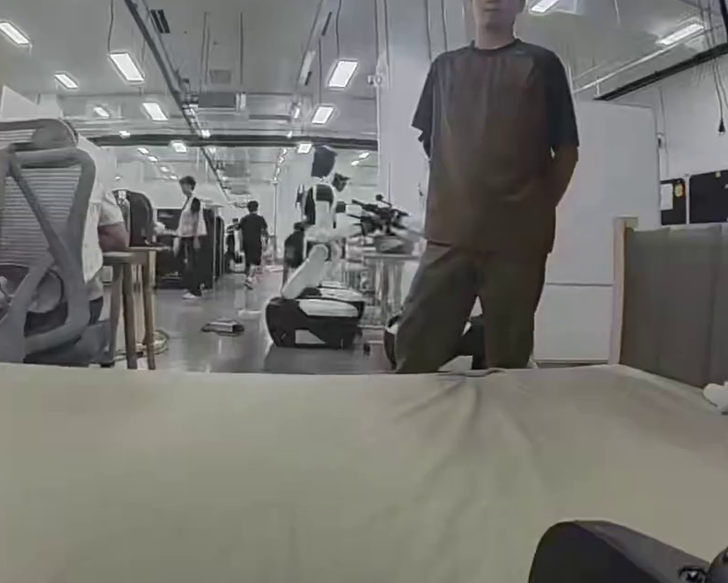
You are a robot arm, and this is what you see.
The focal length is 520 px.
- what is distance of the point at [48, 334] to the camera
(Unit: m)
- Depth: 1.255m.
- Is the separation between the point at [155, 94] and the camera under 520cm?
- No
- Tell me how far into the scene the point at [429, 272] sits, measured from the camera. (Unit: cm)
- Its depth is about 158.9cm.
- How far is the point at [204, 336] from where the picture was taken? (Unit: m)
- Roughly 4.162m.
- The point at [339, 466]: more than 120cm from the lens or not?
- No
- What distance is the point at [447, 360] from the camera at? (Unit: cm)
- That's 164.5cm.
